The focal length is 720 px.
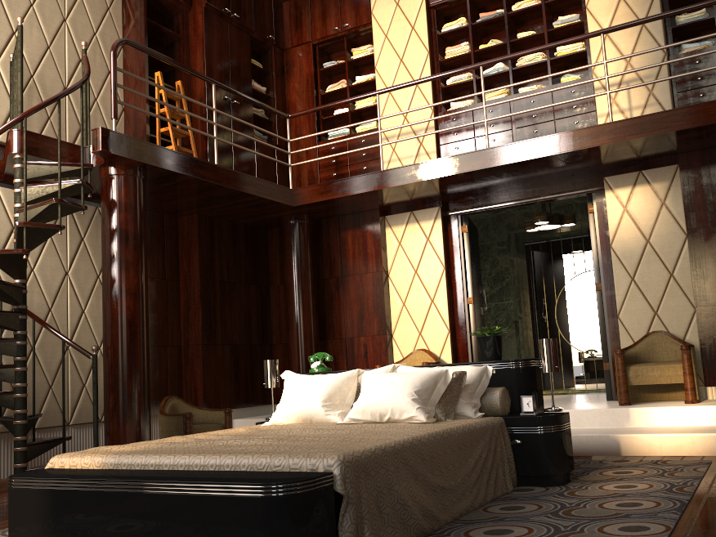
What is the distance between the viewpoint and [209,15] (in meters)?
7.00

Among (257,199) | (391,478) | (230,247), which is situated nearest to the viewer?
(391,478)

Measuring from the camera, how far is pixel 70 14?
6.12m

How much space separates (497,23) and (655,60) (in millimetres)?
1642

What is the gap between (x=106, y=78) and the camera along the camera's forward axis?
638 centimetres

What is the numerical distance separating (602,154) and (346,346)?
2.98 m

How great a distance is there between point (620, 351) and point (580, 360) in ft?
8.45

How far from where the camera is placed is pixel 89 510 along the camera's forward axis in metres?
2.55

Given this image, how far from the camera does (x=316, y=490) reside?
224cm

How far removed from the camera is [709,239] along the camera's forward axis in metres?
5.51

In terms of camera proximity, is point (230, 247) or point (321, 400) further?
point (230, 247)

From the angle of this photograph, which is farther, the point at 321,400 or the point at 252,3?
the point at 252,3

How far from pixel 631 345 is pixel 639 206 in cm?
115

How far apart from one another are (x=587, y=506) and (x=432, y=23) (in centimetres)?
531

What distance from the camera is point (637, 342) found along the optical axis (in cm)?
566

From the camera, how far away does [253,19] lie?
7.54 metres

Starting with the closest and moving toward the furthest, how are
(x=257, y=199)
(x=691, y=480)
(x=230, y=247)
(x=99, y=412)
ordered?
(x=691, y=480) → (x=99, y=412) → (x=257, y=199) → (x=230, y=247)

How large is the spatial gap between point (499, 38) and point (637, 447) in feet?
13.8

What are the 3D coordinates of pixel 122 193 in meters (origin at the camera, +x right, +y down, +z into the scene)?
(-1.66, -0.53, 5.16)

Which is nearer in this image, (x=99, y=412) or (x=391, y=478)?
(x=391, y=478)

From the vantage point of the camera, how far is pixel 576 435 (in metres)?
4.80

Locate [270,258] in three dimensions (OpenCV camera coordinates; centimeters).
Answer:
(-91, -10, 763)

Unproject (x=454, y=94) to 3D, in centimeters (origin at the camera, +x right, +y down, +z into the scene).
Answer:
(97, -174, 724)
